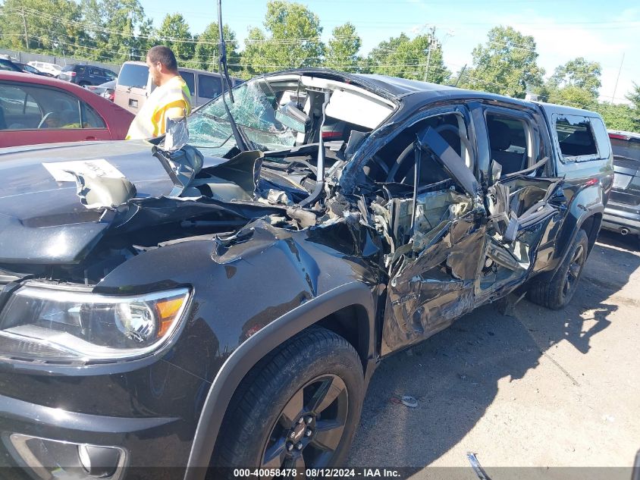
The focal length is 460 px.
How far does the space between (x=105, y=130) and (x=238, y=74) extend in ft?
47.1

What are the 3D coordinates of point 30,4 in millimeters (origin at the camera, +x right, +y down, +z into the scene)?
(-38035, -31008, 61064)

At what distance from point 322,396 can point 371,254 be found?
701 mm

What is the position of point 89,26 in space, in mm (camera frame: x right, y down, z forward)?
(-31064, -28865, 62683)

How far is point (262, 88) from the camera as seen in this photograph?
3.54 metres

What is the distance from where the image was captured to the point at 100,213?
1796 mm

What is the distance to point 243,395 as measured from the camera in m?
1.72

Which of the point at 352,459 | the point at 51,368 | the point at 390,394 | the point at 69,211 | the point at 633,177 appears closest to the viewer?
the point at 51,368

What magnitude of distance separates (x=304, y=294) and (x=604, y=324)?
423 centimetres

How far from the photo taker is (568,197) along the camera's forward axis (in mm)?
4111

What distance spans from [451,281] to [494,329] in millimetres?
1788

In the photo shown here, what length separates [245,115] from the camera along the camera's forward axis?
3372 millimetres

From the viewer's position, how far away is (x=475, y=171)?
3044 millimetres

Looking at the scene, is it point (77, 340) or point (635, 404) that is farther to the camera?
point (635, 404)

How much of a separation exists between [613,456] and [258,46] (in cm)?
5595

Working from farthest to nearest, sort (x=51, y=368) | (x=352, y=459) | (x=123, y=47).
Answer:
1. (x=123, y=47)
2. (x=352, y=459)
3. (x=51, y=368)

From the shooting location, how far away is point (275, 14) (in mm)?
51973

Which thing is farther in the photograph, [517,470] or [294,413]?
[517,470]

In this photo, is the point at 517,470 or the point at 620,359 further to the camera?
the point at 620,359

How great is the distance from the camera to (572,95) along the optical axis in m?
61.3

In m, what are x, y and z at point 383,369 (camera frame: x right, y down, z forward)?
(0.47, 0.95, 3.41)

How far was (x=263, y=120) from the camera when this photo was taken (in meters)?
3.29

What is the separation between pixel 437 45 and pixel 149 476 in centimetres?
5237
